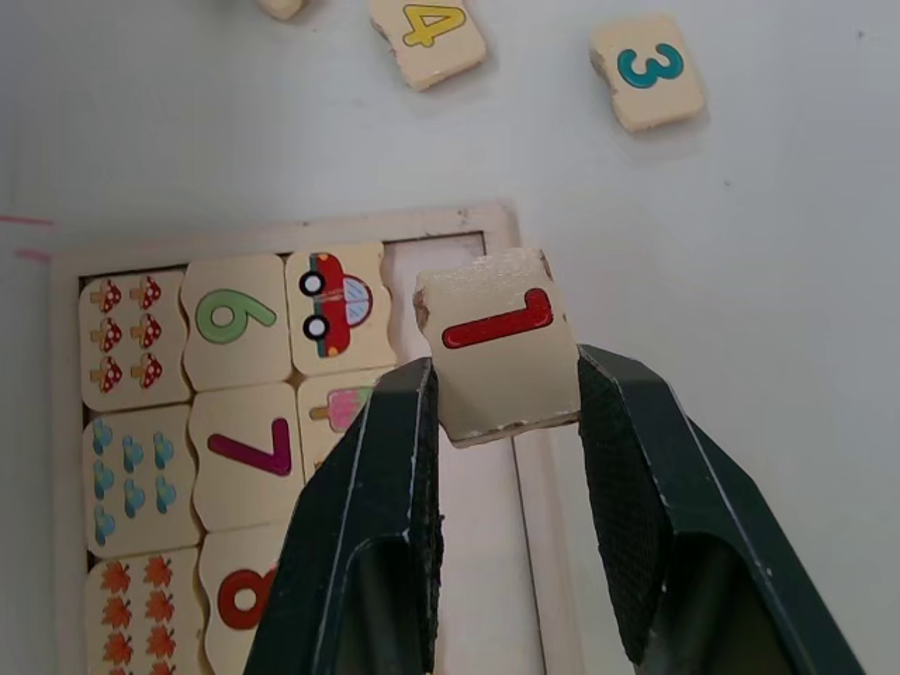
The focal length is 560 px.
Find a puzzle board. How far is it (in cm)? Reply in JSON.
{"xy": [138, 457], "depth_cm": 14.4}
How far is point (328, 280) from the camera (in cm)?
15.4
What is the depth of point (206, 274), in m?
0.152
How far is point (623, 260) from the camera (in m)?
0.164
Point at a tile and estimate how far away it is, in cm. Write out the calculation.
Pixel: (492, 319)
Endpoints: (433, 360), (570, 328)
Span in pixels = √((570 - 433)² + (360 - 328)²) = 141 px
Actual span ≈ 2.5 cm
Distance = focal length · actual span / span in pixels = 560 · 2.5 / 141 = 9.9 cm
